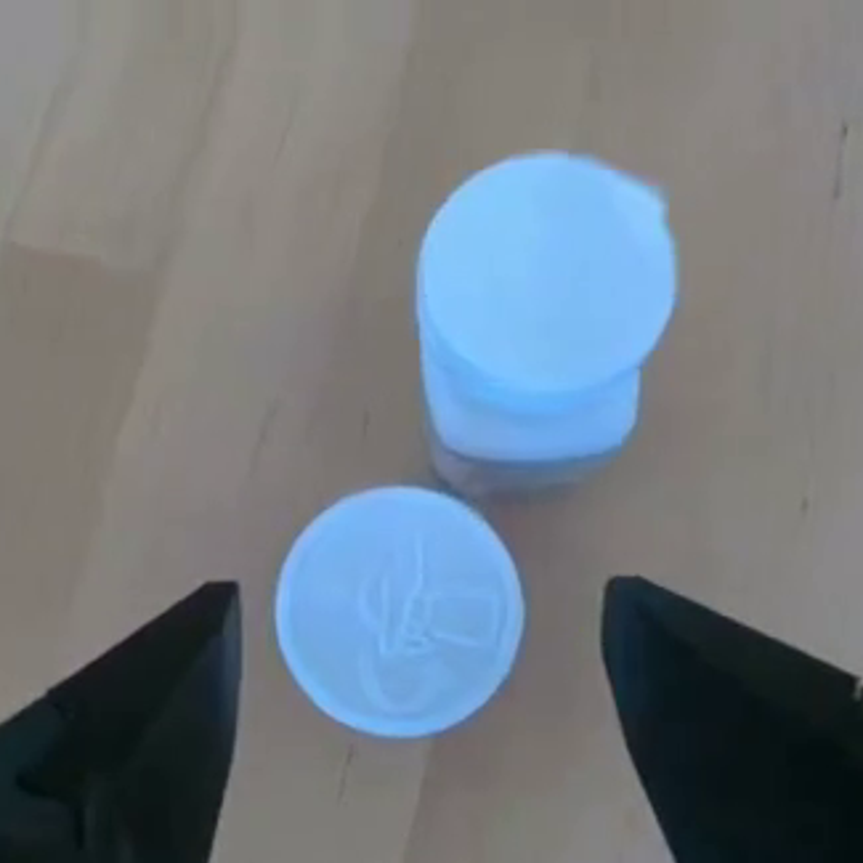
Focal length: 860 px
Side to side, the width of the white cap located at (399, 609) is about 3.7 cm.
From the viewpoint of this photo, the white bottle located at (548, 248) is 12.9 cm away.
Seen from the camera, the white cap located at (399, 609) lies at a depth of 12.9 cm.
Measured in 3D, the distance from the white bottle located at (548, 248) to the white cap located at (399, 609) is 5.8 cm.
